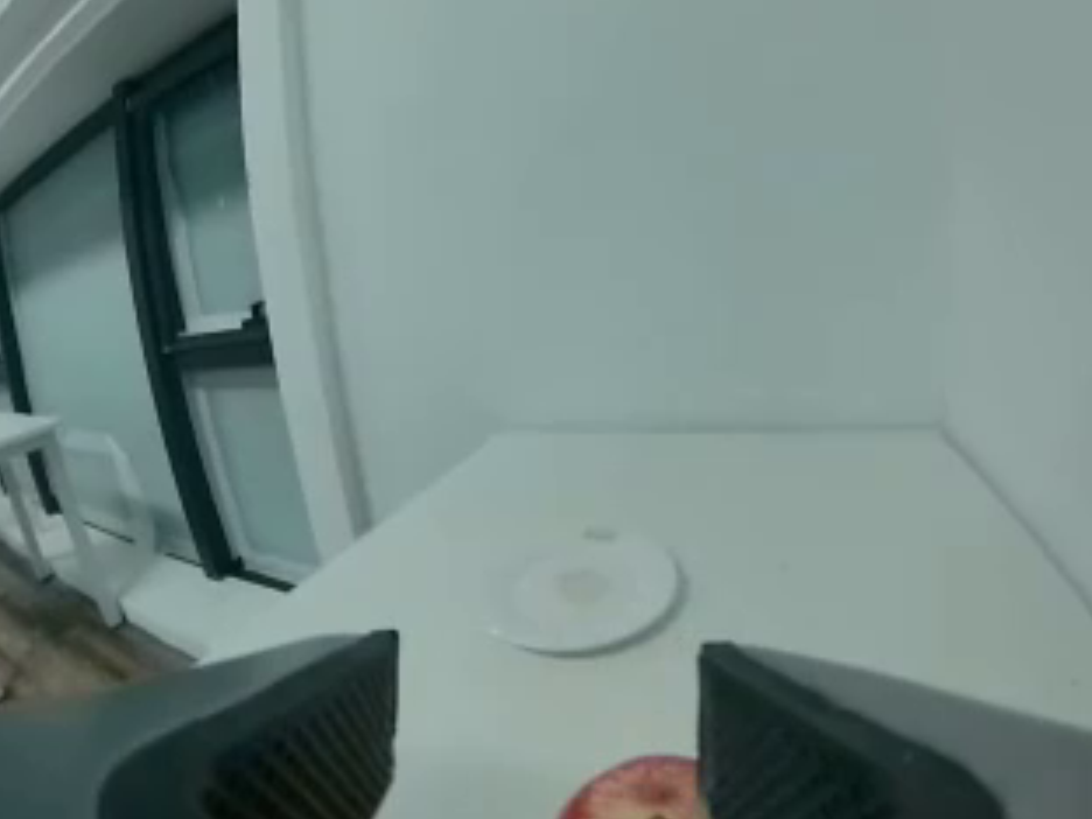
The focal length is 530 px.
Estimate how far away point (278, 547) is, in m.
1.660
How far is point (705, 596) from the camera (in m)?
0.356
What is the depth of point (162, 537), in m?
1.923
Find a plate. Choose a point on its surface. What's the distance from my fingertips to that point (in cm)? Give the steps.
Where the fingertips would meet: pixel (511, 627), depth ≈ 10.7 cm
Plate: pixel (596, 593), depth ≈ 37.2 cm
Ahead = object depth - fingertip depth = 37.2 - 10.7 = 26.5 cm
Right of the fingertips ≈ 4.6 cm
Down from the fingertips ≈ 10.5 cm
Distance = √(ahead² + right² + down²) = √(26.5² + 4.6² + 10.5²) = 28.9 cm
